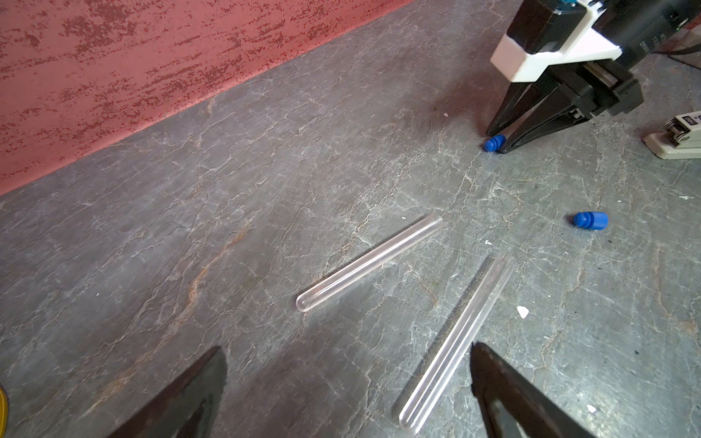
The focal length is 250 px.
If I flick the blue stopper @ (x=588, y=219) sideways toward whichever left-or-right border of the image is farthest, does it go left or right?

left

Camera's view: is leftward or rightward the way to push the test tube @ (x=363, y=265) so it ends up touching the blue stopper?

rightward

